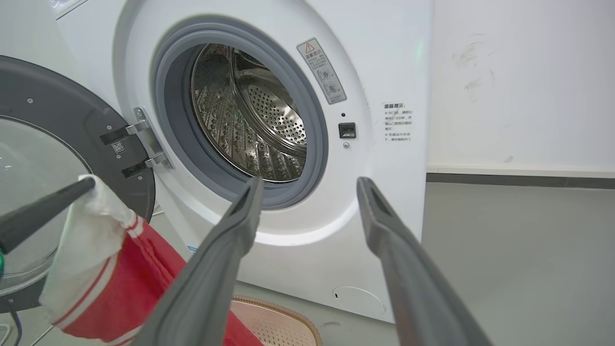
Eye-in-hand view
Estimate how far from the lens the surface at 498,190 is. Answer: Around 832 millimetres.
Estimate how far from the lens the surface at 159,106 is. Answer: Around 438 millimetres.
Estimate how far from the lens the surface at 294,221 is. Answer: Around 473 millimetres.
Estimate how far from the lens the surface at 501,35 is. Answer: Around 631 millimetres.
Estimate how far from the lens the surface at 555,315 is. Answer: Around 471 millimetres.
